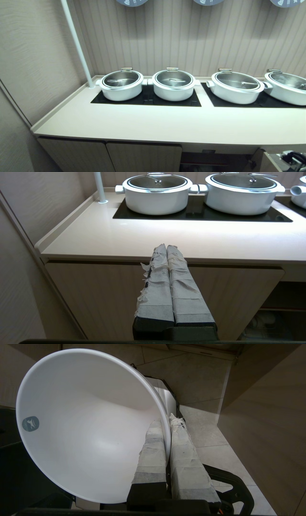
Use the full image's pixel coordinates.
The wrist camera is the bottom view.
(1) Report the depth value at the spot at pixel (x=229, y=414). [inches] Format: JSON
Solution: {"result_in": 30.6}
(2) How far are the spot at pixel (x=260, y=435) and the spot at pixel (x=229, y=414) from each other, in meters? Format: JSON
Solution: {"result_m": 0.382}
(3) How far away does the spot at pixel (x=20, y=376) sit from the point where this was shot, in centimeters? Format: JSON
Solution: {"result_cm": 95.9}
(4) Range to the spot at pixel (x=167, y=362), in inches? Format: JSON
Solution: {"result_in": 41.2}
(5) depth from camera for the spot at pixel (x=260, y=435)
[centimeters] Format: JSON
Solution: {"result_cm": 41.9}
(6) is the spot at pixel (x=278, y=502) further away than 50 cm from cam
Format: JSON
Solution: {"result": false}
